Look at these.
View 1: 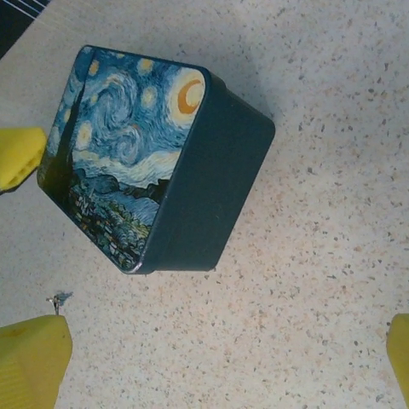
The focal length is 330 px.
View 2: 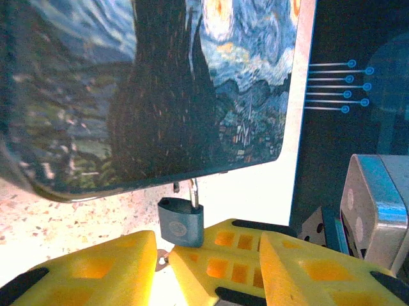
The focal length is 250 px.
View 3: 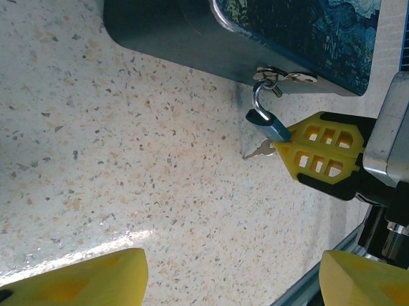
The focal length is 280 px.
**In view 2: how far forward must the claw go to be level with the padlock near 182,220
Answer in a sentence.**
Moving straight along its axis, the tool tip reaches the level of the padlock near 182,220 after 2.9 centimeters.

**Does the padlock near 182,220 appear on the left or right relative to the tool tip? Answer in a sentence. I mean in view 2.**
To bring the tool in line with the padlock near 182,220, nudge it left.

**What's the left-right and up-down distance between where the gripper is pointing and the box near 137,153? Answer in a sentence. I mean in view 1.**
In the plane normal to the approach direction, the tool must move to align with the box near 137,153 by 5.5 centimeters to the left and 1.0 centimeters up.

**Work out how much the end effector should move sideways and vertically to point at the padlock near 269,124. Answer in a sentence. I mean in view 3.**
In its own frame, the gripper should go toward the padlock near 269,124 by 2.2 centimeters to the right and 1.4 centimeters up.

